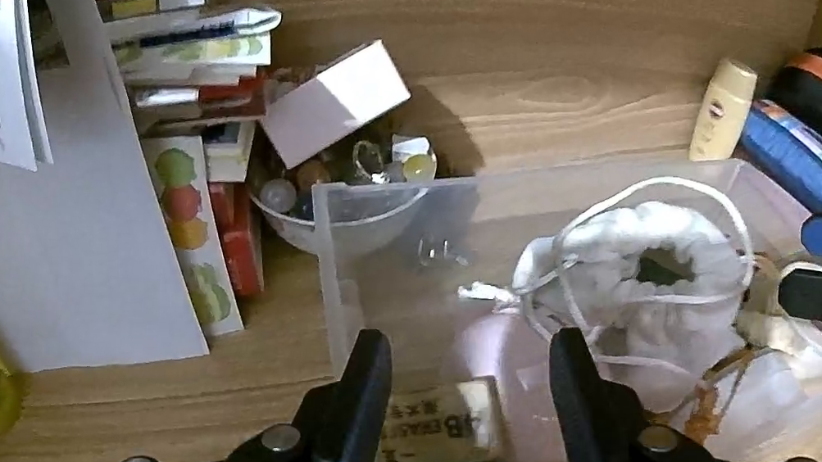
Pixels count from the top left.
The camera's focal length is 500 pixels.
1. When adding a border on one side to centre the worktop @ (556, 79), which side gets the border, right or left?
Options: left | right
right
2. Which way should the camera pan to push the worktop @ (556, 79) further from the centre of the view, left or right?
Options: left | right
left
